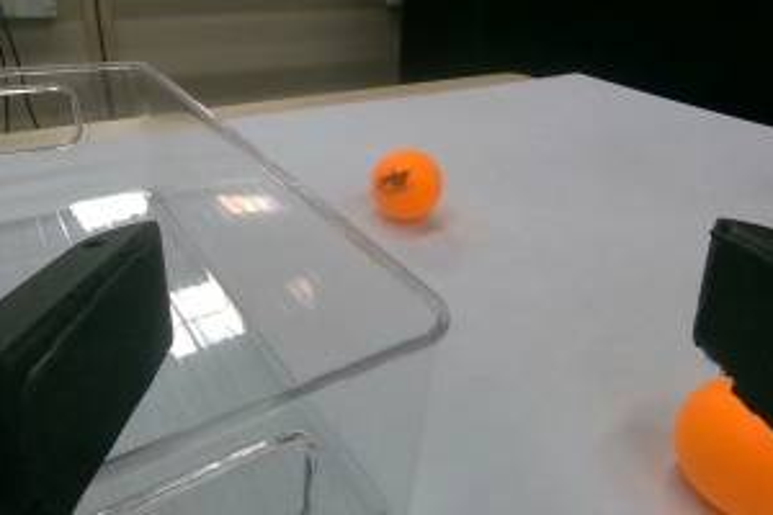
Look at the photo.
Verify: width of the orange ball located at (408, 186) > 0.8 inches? Yes
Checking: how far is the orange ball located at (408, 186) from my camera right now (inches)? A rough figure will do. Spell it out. Twelve inches
